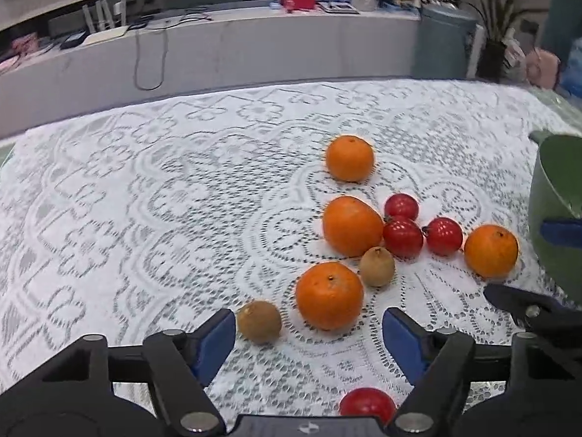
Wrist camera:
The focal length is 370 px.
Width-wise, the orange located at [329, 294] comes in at 1.6 in.
